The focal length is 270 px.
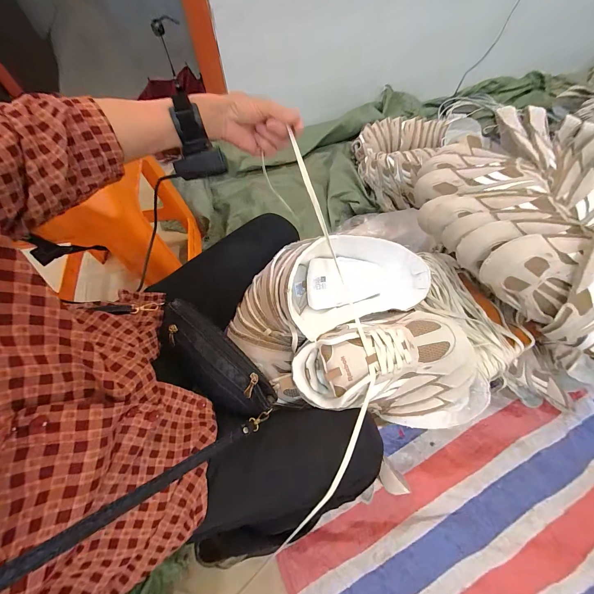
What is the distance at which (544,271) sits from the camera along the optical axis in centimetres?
41.5

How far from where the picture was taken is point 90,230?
496 mm

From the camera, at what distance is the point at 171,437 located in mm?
353

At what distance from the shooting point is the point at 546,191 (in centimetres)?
48.1

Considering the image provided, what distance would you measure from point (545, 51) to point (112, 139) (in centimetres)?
190.9

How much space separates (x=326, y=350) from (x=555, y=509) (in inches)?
29.14

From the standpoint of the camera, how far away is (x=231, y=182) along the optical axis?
1079 mm

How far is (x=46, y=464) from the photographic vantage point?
0.223 meters

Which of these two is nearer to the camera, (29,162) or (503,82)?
(29,162)

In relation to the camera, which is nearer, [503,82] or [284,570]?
[284,570]

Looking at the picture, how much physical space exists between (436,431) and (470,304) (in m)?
0.392

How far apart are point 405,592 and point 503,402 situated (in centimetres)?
49.2

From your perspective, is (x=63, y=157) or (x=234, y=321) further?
(x=234, y=321)

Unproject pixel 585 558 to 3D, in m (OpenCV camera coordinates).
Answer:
(0.628, 0.569, 0.598)

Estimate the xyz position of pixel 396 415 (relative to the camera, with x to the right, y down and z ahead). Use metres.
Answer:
(0.156, 0.186, 0.431)

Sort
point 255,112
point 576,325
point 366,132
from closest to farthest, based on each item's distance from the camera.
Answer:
1. point 255,112
2. point 576,325
3. point 366,132

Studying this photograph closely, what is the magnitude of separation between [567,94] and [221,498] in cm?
188.2

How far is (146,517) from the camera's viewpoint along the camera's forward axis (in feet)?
1.006

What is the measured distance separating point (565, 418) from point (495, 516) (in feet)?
0.982

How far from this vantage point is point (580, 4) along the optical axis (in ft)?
3.587

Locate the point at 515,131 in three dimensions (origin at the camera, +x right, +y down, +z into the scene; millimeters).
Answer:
(441, -335, 555)

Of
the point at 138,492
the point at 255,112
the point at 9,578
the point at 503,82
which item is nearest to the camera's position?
the point at 9,578

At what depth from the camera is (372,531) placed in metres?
0.621
